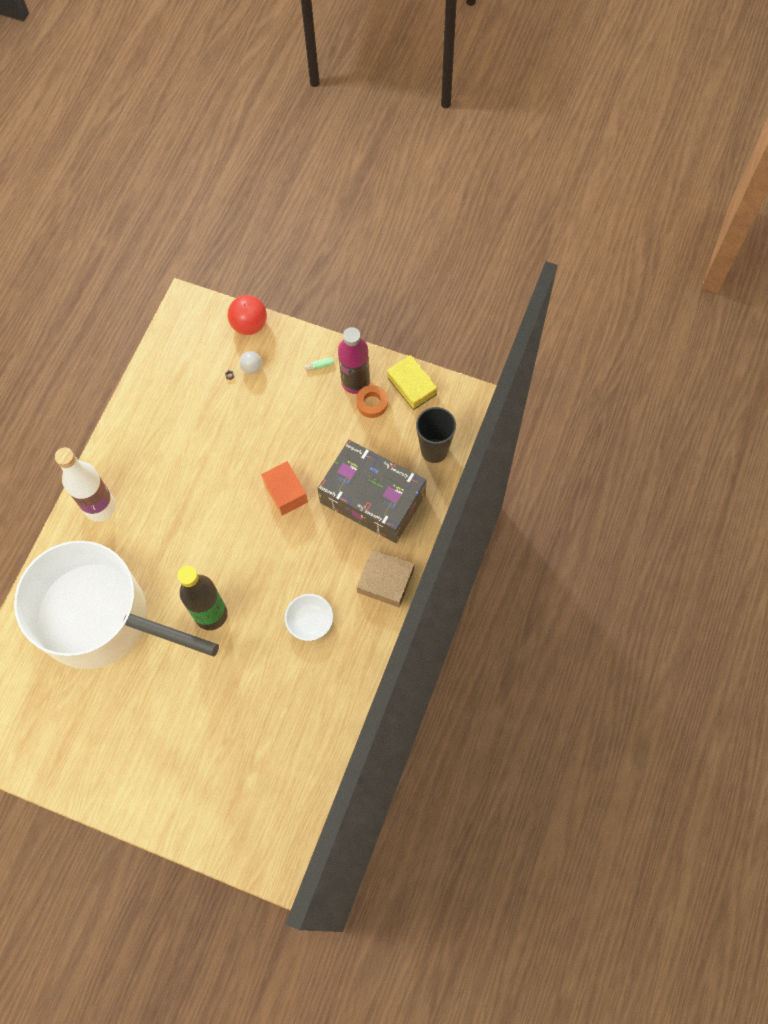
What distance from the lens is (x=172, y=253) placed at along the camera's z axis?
297.8 centimetres

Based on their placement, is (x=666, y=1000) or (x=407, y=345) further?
(x=407, y=345)

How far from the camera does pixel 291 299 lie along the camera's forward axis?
2.922 metres

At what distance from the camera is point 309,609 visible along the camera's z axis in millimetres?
1971

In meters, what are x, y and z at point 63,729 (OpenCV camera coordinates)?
(-0.549, 0.372, 1.907)

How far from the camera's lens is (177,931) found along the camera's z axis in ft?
7.792

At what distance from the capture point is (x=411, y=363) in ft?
6.922

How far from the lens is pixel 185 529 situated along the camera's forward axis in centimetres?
203.3

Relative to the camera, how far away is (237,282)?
2.943m

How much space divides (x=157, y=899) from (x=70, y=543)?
924 millimetres

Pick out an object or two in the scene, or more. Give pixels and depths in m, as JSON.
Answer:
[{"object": "sponge", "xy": [412, 382], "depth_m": 2.096}, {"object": "bottle", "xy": [353, 361], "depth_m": 2.007}]

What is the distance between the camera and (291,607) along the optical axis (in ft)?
6.432

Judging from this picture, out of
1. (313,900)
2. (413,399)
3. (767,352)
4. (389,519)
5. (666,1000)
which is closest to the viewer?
(313,900)

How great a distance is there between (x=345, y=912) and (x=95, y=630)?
0.768 meters

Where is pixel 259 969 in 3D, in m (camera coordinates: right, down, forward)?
(-0.262, 0.963, 2.346)

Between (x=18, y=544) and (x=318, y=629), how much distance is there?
42.16 inches

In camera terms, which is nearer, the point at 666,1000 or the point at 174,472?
the point at 174,472

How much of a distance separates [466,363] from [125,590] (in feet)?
3.958
